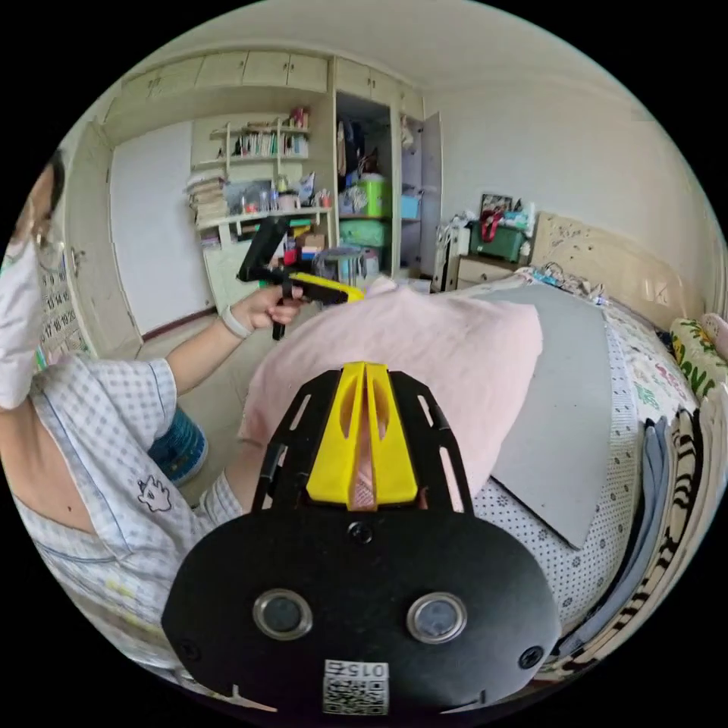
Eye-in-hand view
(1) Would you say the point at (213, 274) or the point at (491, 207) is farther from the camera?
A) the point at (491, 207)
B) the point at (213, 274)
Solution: A)
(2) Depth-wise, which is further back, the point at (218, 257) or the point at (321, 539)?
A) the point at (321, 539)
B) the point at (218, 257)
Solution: B)
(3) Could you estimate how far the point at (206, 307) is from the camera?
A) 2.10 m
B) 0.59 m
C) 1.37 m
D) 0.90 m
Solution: A)
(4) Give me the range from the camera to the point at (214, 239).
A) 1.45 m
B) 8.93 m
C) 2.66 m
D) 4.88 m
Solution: A)
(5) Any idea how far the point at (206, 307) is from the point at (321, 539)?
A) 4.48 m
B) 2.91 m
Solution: B)
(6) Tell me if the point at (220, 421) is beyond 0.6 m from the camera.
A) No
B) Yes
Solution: B)
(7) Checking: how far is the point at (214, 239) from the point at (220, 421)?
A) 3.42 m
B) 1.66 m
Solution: B)
